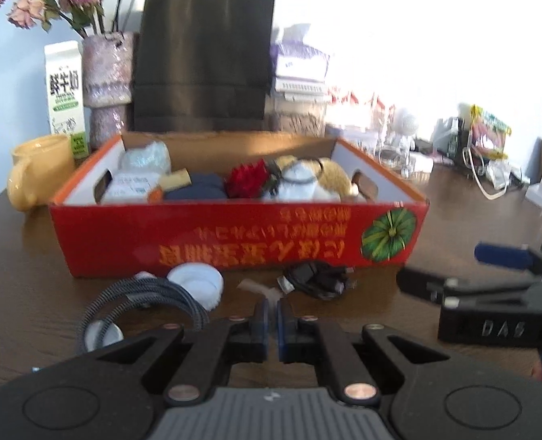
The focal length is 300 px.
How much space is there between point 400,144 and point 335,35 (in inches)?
12.15

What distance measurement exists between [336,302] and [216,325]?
0.523ft

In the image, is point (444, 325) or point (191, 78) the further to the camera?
point (191, 78)

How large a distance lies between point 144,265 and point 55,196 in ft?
0.306

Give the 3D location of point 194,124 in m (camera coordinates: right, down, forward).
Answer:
(-0.145, -0.184, 0.545)

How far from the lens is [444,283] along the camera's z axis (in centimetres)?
14.3

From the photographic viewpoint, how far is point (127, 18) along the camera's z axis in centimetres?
48.7

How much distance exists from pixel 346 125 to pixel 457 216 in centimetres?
33.2

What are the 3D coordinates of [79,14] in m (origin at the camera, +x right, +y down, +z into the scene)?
(-0.361, -0.392, 0.382)

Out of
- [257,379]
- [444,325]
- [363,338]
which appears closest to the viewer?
[363,338]

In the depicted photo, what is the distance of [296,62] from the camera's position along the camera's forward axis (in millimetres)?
492

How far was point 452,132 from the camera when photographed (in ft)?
2.304

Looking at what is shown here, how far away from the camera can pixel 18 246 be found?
0.242 m

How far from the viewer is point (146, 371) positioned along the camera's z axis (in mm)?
62

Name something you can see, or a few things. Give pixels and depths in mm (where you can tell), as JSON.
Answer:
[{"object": "white ribbed plastic cap", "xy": [196, 280], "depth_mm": 214}, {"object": "coiled grey braided cable", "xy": [146, 296]}, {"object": "green pumpkin", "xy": [389, 235], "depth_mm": 258}, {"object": "red artificial flower", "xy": [247, 179], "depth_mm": 296}, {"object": "dark wooden table", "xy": [13, 284]}, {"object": "cream plush toy", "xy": [334, 178], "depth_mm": 347}]

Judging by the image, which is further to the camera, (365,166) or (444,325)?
(365,166)

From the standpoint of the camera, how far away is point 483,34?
0.597m

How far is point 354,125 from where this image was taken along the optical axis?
0.646 m
